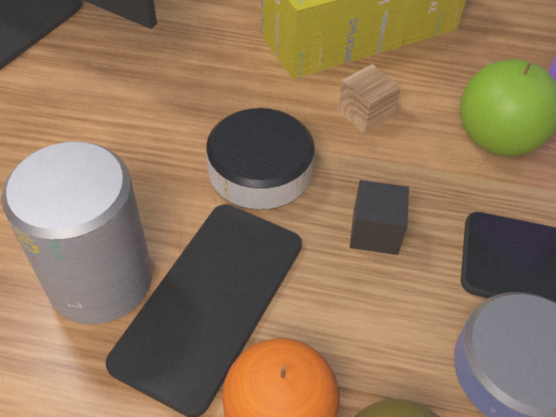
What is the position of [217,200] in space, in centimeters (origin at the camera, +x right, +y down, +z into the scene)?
(-4.8, -0.7, 50.8)

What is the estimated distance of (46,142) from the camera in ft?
1.773

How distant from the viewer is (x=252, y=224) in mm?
482

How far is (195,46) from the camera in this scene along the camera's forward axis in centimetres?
62.3

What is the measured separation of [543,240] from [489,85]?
12.7 centimetres

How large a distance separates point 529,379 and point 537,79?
0.237 meters

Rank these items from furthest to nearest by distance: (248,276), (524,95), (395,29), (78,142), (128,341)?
(395,29)
(524,95)
(248,276)
(128,341)
(78,142)

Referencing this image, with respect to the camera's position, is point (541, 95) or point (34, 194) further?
point (541, 95)

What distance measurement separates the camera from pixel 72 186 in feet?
1.218

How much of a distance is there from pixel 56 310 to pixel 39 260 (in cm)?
7.5

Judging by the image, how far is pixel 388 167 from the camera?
53.2cm

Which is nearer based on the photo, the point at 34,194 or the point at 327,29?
the point at 34,194

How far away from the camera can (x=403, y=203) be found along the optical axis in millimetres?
462

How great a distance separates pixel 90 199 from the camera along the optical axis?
0.366m

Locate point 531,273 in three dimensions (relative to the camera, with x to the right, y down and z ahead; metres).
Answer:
(0.183, 0.047, 0.463)

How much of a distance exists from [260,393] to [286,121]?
0.780 feet

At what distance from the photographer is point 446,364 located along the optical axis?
1.399 ft
